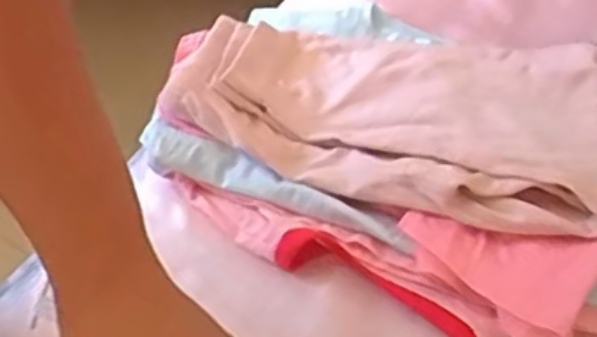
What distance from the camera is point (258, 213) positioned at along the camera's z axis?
0.61 m

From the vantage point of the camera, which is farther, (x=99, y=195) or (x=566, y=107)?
(x=566, y=107)

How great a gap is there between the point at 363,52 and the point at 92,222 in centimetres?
35.3

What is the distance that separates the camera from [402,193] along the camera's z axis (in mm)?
572

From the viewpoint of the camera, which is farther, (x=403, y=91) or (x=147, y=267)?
(x=403, y=91)

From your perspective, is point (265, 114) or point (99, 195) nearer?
point (99, 195)

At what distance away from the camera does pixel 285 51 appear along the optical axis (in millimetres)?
690

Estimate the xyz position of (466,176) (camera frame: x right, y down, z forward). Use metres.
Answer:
(0.113, 0.005, 0.565)

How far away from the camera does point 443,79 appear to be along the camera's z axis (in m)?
0.65

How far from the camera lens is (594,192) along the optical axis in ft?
1.77

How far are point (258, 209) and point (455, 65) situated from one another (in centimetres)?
19.5

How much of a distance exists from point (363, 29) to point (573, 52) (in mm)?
172

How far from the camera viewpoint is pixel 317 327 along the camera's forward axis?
556 millimetres

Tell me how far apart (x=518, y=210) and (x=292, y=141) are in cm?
17.2

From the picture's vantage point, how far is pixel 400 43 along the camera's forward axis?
687 mm

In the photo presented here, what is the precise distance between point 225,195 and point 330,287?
0.352ft

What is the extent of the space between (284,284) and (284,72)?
0.19 meters

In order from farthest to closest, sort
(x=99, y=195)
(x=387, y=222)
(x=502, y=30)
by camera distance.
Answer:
1. (x=502, y=30)
2. (x=387, y=222)
3. (x=99, y=195)

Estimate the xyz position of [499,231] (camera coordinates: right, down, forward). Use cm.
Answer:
(13.1, 4.1, 54.8)

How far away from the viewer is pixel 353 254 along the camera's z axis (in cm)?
58.5

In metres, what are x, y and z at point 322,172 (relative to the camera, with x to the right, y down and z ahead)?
(0.018, 0.003, 0.603)

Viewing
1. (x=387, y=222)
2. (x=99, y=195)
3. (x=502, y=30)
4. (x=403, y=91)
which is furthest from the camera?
(x=502, y=30)

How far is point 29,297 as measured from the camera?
59.9 centimetres
